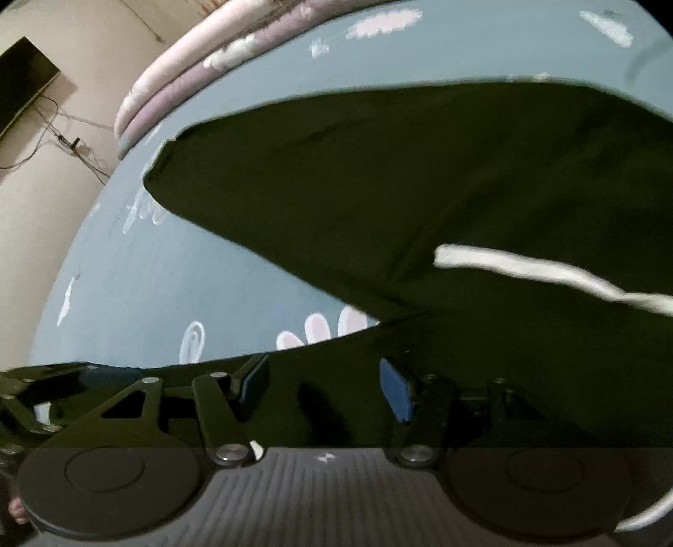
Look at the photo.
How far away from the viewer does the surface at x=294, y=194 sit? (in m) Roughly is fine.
0.24 metres
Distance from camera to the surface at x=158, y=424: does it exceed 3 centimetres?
Yes
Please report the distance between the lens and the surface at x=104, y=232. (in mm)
587 millimetres
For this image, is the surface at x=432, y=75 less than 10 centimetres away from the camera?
No
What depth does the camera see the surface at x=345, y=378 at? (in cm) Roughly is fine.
16 centimetres
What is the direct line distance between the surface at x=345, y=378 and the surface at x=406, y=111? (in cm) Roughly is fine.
21 centimetres
